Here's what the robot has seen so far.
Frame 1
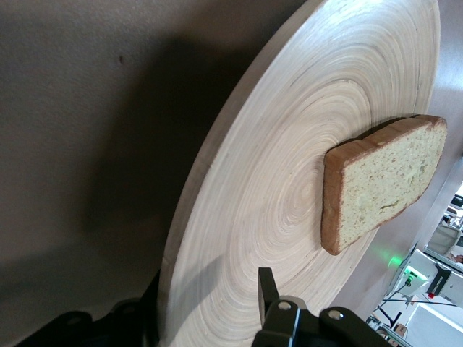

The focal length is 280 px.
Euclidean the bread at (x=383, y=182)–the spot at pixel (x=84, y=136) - 24 centimeters.
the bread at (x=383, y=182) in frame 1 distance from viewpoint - 25 centimeters.
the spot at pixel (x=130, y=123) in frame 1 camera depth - 12 centimeters.
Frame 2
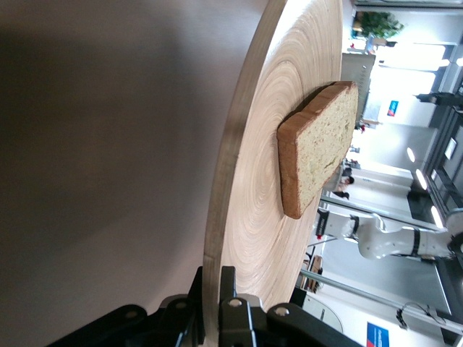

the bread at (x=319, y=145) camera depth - 24 centimeters.
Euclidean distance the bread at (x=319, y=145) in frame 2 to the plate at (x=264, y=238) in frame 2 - 9 centimeters.
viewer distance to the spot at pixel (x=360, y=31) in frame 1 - 15 centimeters.
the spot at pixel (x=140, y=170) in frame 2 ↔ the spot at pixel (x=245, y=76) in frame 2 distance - 17 centimeters.
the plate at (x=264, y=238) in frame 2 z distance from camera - 24 centimeters.
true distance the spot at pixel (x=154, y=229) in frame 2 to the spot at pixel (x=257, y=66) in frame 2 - 23 centimeters.
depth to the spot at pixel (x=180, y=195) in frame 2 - 33 centimeters.
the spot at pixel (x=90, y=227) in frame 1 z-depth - 12 centimeters.
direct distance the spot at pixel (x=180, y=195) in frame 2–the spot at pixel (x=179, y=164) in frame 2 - 4 centimeters.
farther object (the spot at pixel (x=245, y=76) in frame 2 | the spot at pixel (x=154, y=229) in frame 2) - The spot at pixel (x=154, y=229) in frame 2.
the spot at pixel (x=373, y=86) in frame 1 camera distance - 20 centimeters.
